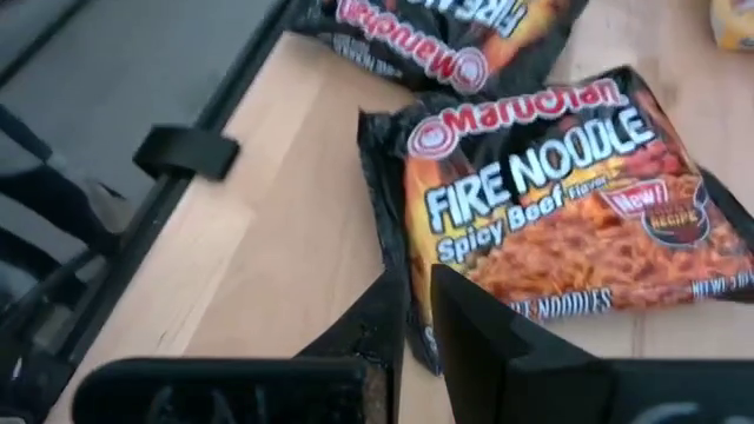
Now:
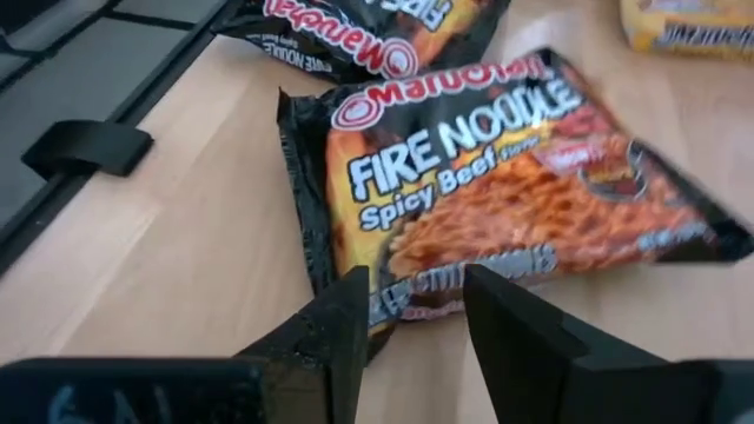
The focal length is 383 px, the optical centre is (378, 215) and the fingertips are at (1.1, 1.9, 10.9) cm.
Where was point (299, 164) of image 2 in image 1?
[378, 186]
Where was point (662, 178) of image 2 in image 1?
[724, 225]
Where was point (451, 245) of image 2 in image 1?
[518, 283]
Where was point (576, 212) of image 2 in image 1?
[635, 258]
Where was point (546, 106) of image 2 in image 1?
[617, 141]
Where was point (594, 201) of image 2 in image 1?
[653, 248]
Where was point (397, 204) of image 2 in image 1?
[470, 237]
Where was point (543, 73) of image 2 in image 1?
[617, 102]
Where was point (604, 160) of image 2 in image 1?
[669, 205]
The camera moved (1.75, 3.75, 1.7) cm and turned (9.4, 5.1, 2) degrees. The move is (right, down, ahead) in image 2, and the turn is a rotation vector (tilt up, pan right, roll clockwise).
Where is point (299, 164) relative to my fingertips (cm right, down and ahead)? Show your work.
Same point in image 1: (378, 186)
Lens distortion: small
With the camera's turn undone = (378, 186) rotated by (-9.4, -5.1, -2) degrees = (344, 250)
Shift in y = 250 - 164 = 86 px
Pixels from centre = 250 - 215 = 35 px
Depth = (focal length * move down - pixels from centre * move ahead) / shift = (383 * 3.75 - 35 * 1.7) / 86 = (1436.25 - 59.5) / 86 = 1376.75 / 86 = 16.0 cm
Right of the camera = (x - centre x) * depth / focal length = (299 - 378) * 16.0 / 383 = -3.3 cm
Down from the camera = (y - centre y) * depth / focal length = (164 - 215) * 16.0 / 383 = -2.1 cm
From the fingertips = (right, down, depth) - fingertips = (-3.3, -2.1, 16.0) - (1.1, 1.9, 10.9) = (-4.4, -4.0, 5.1) cm
Between the fingers? no
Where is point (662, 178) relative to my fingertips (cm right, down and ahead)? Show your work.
Same point in image 1: (724, 225)
Lens distortion: small
With the camera's turn undone = (724, 225) rotated by (-9.4, -5.1, -2) degrees = (672, 275)
Shift in y = 275 - 178 = 97 px
Pixels from centre = 275 - 215 = 60 px
Depth = (focal length * move down - pixels from centre * move ahead) / shift = (383 * 3.75 - 60 * 1.7) / 97 = (1436.25 - 102) / 97 = 1334.25 / 97 = 13.8 cm
Right of the camera ≈ 10.4 cm
Down from the camera ≈ -1.3 cm
From the fingertips = (right, down, depth) - fingertips = (10.4, -1.3, 13.8) - (1.1, 1.9, 10.9) = (9.3, -3.2, 2.9) cm
Between the fingers? no
